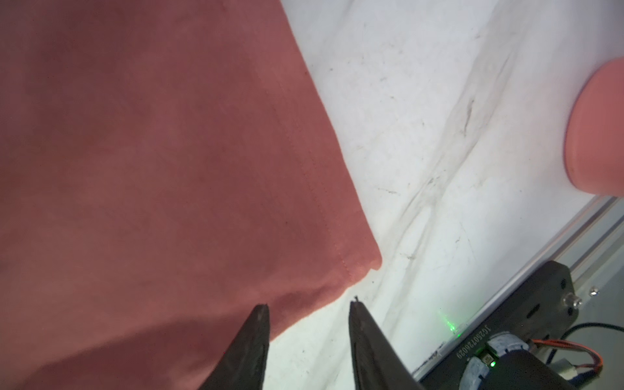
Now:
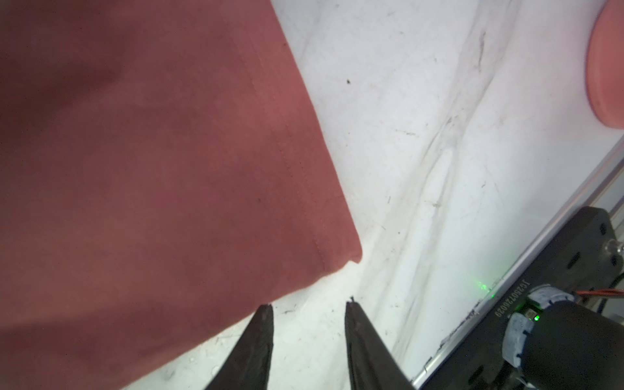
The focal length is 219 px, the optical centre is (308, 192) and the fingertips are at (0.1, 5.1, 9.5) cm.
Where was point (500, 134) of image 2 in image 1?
[477, 194]
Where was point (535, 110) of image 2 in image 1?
[513, 173]
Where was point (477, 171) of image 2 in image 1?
[453, 228]
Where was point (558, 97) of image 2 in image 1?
[536, 162]
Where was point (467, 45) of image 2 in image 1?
[455, 111]
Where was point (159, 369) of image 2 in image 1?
out of view
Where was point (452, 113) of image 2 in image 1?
[434, 174]
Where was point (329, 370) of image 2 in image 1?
out of view
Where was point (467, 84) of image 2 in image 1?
[452, 147]
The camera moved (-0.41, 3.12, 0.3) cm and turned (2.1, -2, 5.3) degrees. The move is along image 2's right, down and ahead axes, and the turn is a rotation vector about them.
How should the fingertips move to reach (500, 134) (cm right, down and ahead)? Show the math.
Match in image 1: (477, 194)
Lens distortion: small, but non-square pixels can throw off triangulation
Depth by eye ~ 14.4 cm
Right of the camera ~ 12.7 cm
Down from the camera ~ -3.6 cm
Offset = (right, down, depth) - fingertips = (12.7, -3.6, 14.4) - (0.1, 5.1, 9.5) = (12.6, -8.7, 4.9) cm
Would the fingertips close on that exact spot? no
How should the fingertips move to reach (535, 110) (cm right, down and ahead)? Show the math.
Match in image 1: (513, 173)
Lens distortion: small, but non-square pixels can throw off triangulation
Depth by eye ~ 15.0 cm
Right of the camera ~ 15.7 cm
Down from the camera ~ -5.2 cm
Offset = (right, down, depth) - fingertips = (15.7, -5.2, 15.0) - (0.1, 5.1, 9.5) = (15.6, -10.3, 5.5) cm
Would the fingertips close on that exact spot? no
